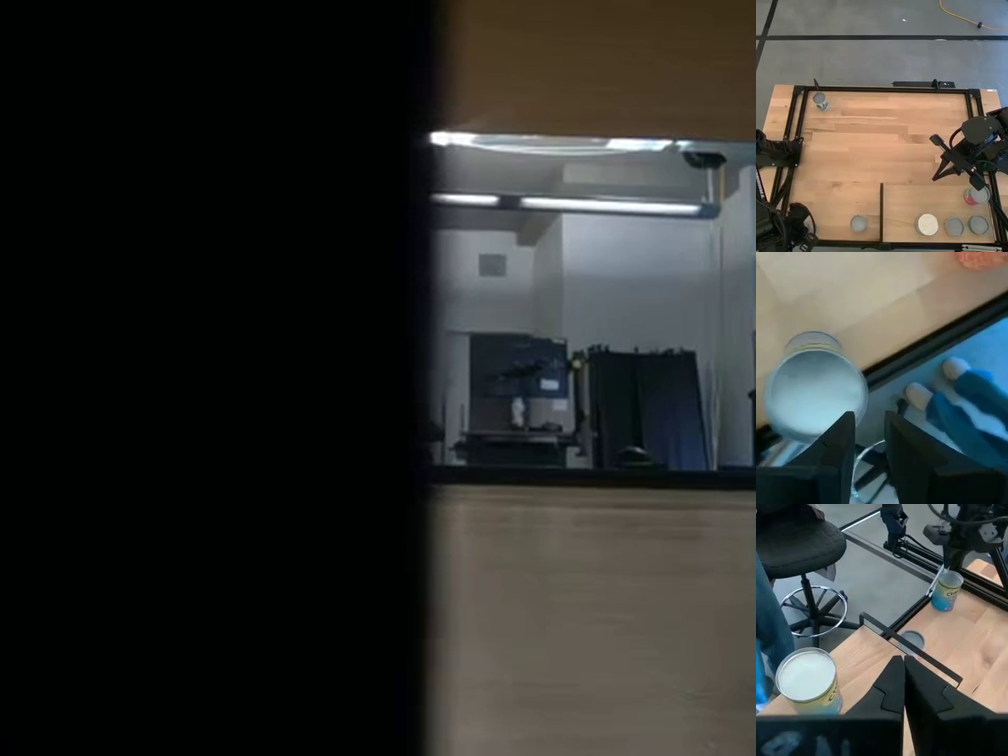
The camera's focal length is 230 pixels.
1. Is the surface at [1000, 379] more remote from the camera than the silver-topped can seen at [815, 392]? Format: JSON
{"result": true}
2. How much distance lies between the surface at [901, 297] and the silver-topped can seen at [815, 392], point to point in mm? Format: JSON
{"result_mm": 148}
3. Judge whether the surface at [768, 359] lies more than 500 millimetres away from the camera. Format: JSON
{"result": false}
4. Say the depth of the surface at [924, 452]. I need it in mm. Format: JSON
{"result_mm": 68}
5. Which is the far one, the surface at [932, 365] or the surface at [966, 273]? Format: JSON
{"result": "surface at [932, 365]"}
6. Which lies at the greater depth: the surface at [901, 297] or the surface at [776, 316]? Format: JSON
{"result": "surface at [901, 297]"}
